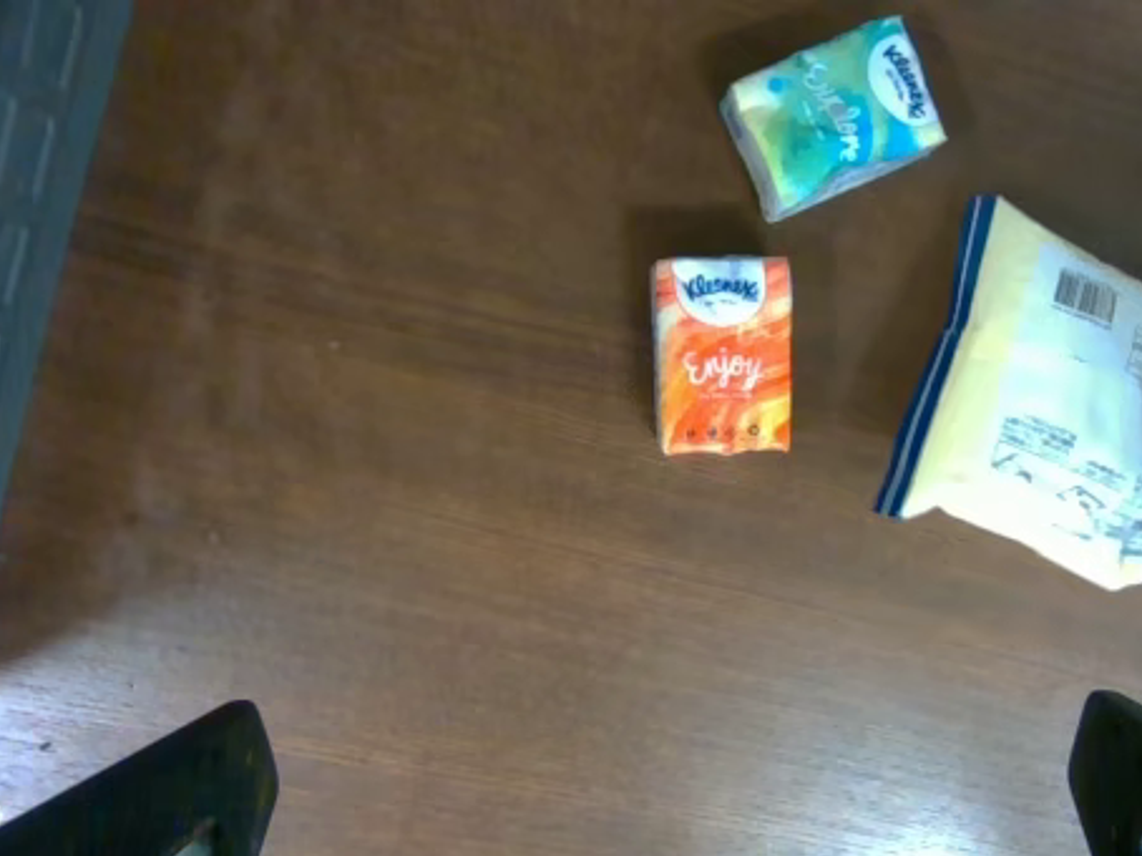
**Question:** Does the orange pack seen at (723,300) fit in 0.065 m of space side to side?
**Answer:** Yep

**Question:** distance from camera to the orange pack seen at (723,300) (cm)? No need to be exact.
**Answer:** 31 cm

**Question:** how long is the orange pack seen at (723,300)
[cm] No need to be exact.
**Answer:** 7 cm

